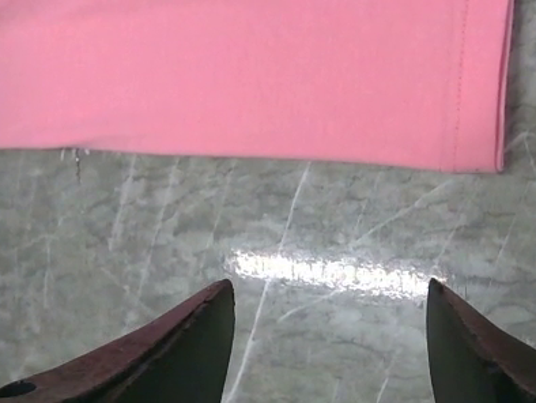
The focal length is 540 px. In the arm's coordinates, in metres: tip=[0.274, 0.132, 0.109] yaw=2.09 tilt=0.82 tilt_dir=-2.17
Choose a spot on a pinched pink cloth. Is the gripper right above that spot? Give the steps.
Pinched pink cloth: at (338, 33)
Going straight down, the gripper lands at: (432, 238)
Offset right in the image ≈ -0.044 m
Offset up in the image ≈ 0.091 m
Image right, in the arm's axes = (cos(yaw), sin(yaw)) = (cos(2.09), sin(2.09)) = (-0.496, 0.868)
Image up, in the arm's axes = (-sin(yaw), cos(yaw)) = (-0.868, -0.496)
Move = offset right · image right + offset up · image up = -0.044 · (-0.496, 0.868) + 0.091 · (-0.868, -0.496) = (-0.057, -0.083) m
New position = tip + move = (0.274, 0.132) + (-0.057, -0.083) = (0.217, 0.049) m
Length of the move = √((-0.057)² + (-0.083)²) = 0.101 m
Lined up (within 0.02 m)? 0.101 ≥ 0.02, so no
